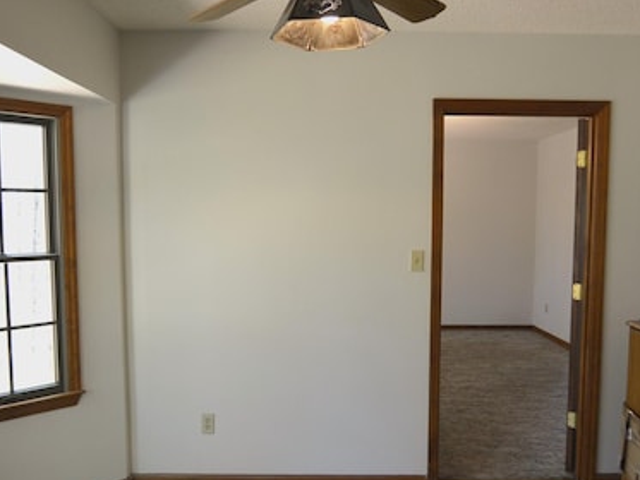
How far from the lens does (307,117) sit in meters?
2.74

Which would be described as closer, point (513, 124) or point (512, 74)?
point (512, 74)

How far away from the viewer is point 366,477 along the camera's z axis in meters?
2.77

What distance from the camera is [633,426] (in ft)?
7.71

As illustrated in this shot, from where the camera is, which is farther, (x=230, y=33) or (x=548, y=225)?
(x=548, y=225)

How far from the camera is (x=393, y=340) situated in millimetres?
2758

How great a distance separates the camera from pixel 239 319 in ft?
9.10

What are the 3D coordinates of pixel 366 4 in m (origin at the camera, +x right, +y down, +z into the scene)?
(0.13, -0.66, 1.46)

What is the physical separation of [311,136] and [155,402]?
1680 millimetres

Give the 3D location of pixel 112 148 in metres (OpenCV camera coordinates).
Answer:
(-1.07, -0.47, 2.69)

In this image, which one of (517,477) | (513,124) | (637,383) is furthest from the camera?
(513,124)

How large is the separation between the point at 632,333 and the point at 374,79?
71.7 inches

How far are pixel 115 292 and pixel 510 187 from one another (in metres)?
5.70

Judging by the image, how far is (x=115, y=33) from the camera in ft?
8.88

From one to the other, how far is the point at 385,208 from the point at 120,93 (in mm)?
1514

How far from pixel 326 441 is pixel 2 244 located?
191 centimetres

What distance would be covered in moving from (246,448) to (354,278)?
1.12m

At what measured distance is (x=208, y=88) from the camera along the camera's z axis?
9.00ft

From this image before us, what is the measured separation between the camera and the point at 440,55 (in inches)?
108

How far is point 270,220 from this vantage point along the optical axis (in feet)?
9.04

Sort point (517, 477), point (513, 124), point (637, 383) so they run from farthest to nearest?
point (513, 124)
point (517, 477)
point (637, 383)

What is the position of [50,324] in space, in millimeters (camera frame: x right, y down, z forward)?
(-1340, 428, 2552)
